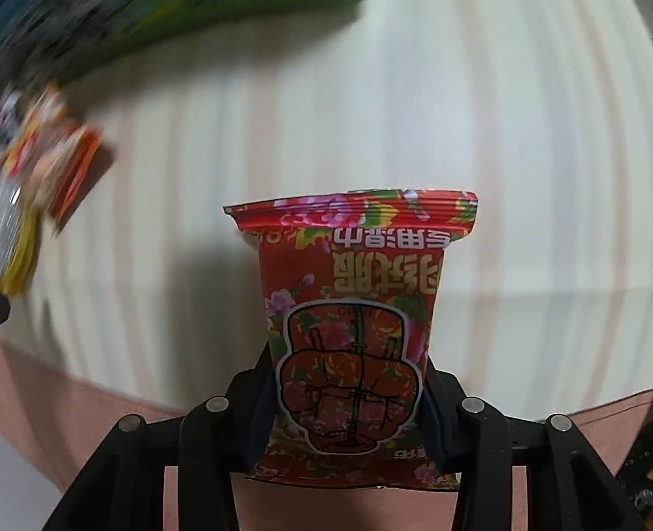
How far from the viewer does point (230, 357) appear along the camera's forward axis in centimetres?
15.4

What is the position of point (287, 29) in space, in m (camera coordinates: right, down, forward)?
(-0.023, -0.122, 0.126)

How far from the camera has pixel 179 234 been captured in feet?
0.490

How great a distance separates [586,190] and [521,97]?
2.45 inches

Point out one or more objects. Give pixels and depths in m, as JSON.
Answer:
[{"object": "red floral crinkly plastic pack", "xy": [354, 328], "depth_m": 0.088}, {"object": "striped counter", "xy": [496, 153], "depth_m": 0.125}]

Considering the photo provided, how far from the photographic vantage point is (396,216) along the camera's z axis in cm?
8.4

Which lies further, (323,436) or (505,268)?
(505,268)

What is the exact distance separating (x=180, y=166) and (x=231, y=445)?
0.135 meters

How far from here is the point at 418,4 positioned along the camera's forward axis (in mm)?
115

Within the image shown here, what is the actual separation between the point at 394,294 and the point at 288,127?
0.319 ft

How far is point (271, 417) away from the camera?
0.294 feet

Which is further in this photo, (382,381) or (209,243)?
(209,243)

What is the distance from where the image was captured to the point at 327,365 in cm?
9.1

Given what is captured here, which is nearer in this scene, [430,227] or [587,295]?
[430,227]

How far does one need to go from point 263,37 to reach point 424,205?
0.128m

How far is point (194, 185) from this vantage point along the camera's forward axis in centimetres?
14.5

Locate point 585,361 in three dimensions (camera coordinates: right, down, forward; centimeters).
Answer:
(16.1, 6.1, 13.6)

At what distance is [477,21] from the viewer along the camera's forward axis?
0.369ft
